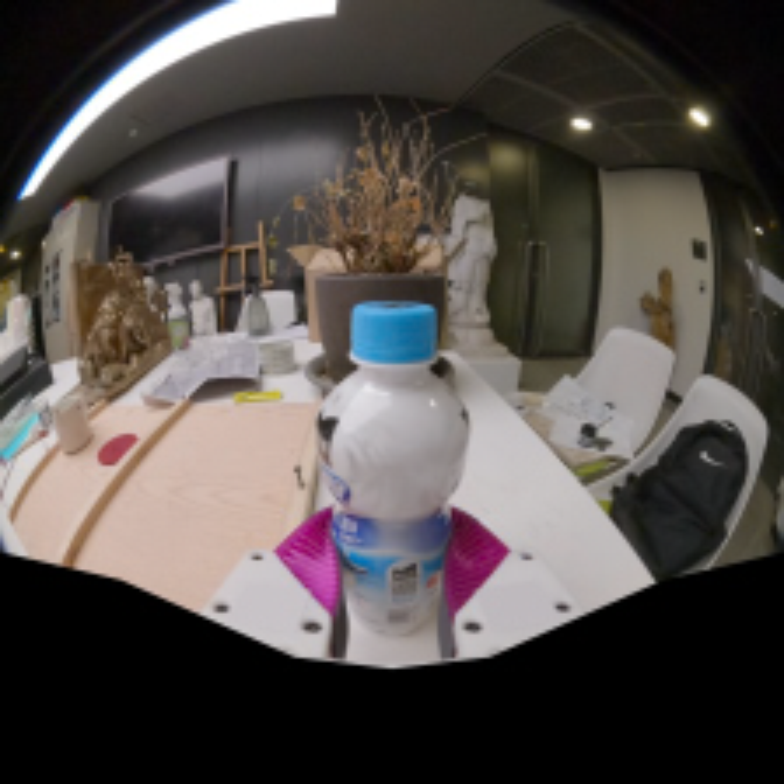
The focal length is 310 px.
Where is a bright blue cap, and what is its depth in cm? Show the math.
Position in the image: (397, 334)
Edges: (351, 332), (435, 332)
Size in pixels = 435 − 351 = 84 px
True size ≈ 2.6 cm
Depth = focal length × true size ÷ size in pixels = 310 × 2.6 ÷ 84 = 9.6 cm
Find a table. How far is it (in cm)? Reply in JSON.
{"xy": [194, 491], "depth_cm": 27.4}
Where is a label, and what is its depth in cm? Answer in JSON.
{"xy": [393, 561], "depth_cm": 10.3}
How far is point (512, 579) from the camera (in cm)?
8.0
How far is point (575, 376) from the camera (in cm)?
287.3
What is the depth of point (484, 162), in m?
2.245
